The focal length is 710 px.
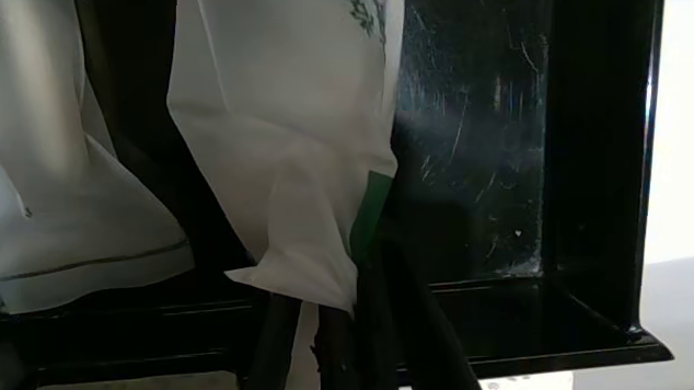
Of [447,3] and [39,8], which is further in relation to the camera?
[447,3]

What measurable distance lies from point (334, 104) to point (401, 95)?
6.0 cm

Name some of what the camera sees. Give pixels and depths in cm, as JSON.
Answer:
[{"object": "open drawer", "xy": [528, 84], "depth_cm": 17.0}, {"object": "white sachet", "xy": [287, 106], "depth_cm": 10.8}]

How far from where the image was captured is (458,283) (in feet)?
0.58

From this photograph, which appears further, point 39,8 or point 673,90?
point 673,90

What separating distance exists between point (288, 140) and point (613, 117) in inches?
2.91

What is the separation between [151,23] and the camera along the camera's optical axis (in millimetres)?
158

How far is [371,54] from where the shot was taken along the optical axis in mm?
112

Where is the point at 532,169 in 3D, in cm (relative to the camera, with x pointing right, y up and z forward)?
(4.3, 0.6, 17.4)

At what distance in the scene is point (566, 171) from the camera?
0.543 ft

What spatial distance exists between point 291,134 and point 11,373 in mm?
80

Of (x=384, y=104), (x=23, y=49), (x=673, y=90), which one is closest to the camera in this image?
(x=384, y=104)

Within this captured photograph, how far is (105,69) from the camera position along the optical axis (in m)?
0.16

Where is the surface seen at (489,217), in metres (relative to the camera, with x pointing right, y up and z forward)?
(0.034, -0.006, 0.175)

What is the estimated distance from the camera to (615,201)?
150mm

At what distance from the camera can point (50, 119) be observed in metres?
0.14

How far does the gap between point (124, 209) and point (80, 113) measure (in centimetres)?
2.1

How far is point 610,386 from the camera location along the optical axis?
209 mm
